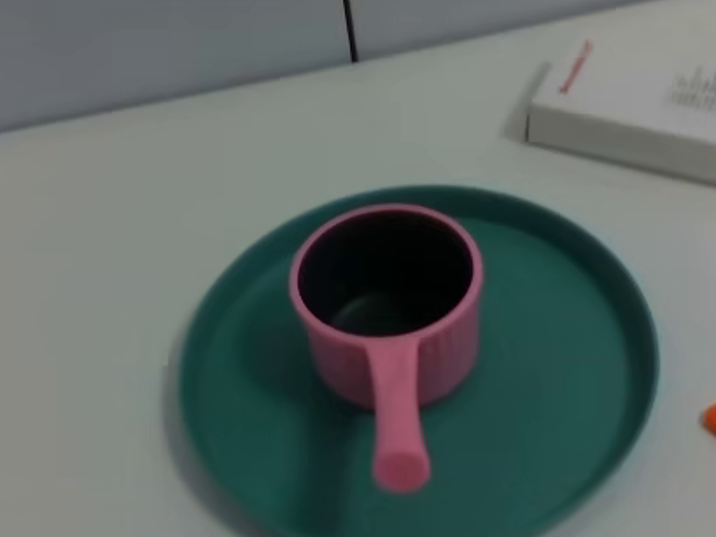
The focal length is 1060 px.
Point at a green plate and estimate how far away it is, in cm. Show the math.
Pixel: (550, 411)
Edges: (181, 377), (657, 377)
Size in pixels = 657 - 181 = 476 px
Physical size ≈ 22.5 cm
Depth = focal length · physical size / size in pixels = 1060 · 22.5 / 476 = 50.1 cm
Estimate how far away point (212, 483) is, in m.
0.488
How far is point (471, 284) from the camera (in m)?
0.472
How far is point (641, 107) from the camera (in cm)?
59.8
